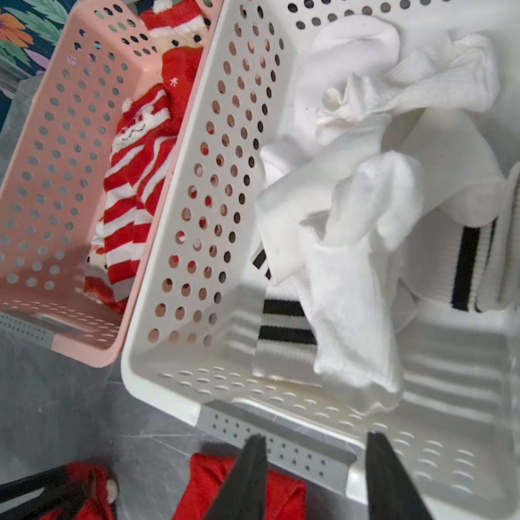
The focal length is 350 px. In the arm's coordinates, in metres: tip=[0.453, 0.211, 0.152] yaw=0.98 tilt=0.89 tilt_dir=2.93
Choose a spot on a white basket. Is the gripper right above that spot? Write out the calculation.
White basket: pixel (466, 427)
Spot straight below the gripper: (396, 419)
Error right in the image ≈ 0.037 m
Error up in the image ≈ -0.003 m
Image right, in the arm's axes = (cos(yaw), sin(yaw)) = (cos(0.98), sin(0.98)) = (0.557, 0.830)
Image up, in the arm's axes = (-sin(yaw), cos(yaw)) = (-0.830, 0.557)
Move = error right × image right + error up × image up = 0.037 × (0.557, 0.830) + (-0.003) × (-0.830, 0.557) = (0.023, 0.029) m
New position = tip + move = (0.453, 0.211) + (0.023, 0.029) = (0.476, 0.240) m
Distance to move = √(0.023² + 0.029²) = 0.037 m
Lined up (within 0.02 m)? 0.037 ≥ 0.02, so no
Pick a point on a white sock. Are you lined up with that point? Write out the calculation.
White sock: pixel (446, 75)
Spot straight below the gripper: (396, 419)
Error right in the image ≈ 0.052 m
Error up in the image ≈ 0.186 m
Image right, in the arm's axes = (cos(yaw), sin(yaw)) = (cos(0.98), sin(0.98)) = (0.557, 0.830)
Image up, in the arm's axes = (-sin(yaw), cos(yaw)) = (-0.830, 0.557)
Move = error right × image right + error up × image up = 0.052 × (0.557, 0.830) + 0.186 × (-0.830, 0.557) = (-0.125, 0.147) m
New position = tip + move = (0.453, 0.211) + (-0.125, 0.147) = (0.328, 0.358) m
Distance to move = √((-0.125)² + 0.147²) = 0.193 m
Lined up (within 0.02 m)? 0.193 ≥ 0.02, so no
